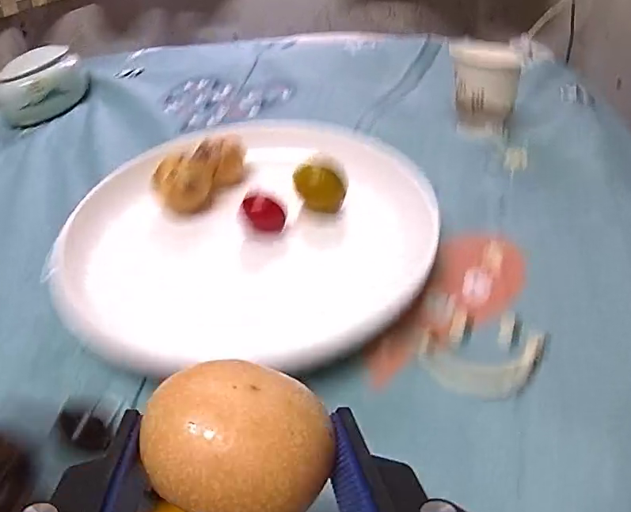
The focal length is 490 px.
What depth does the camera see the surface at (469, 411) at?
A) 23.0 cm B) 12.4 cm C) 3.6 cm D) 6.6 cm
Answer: A)
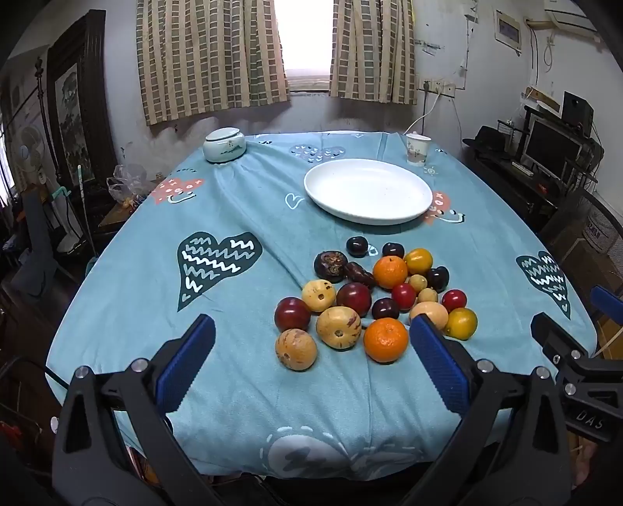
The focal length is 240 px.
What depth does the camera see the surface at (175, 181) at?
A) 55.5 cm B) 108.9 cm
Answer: A)
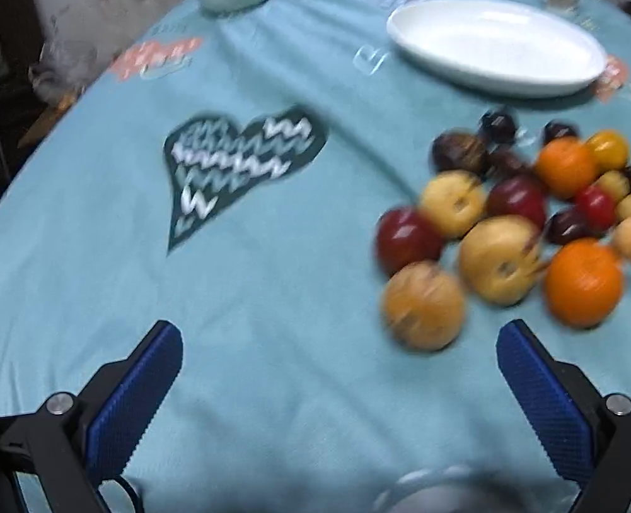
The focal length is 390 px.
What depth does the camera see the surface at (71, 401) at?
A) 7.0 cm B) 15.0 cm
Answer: A)
